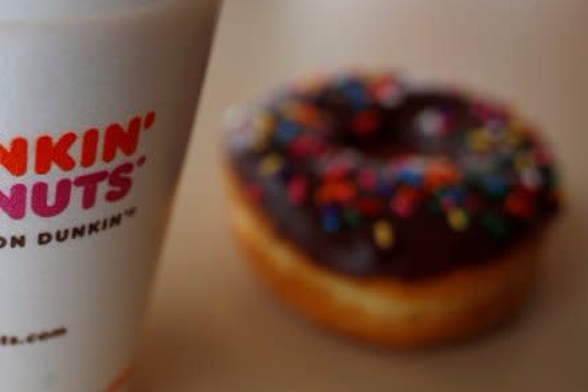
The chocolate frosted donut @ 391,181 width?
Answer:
It's about 88 mm across.
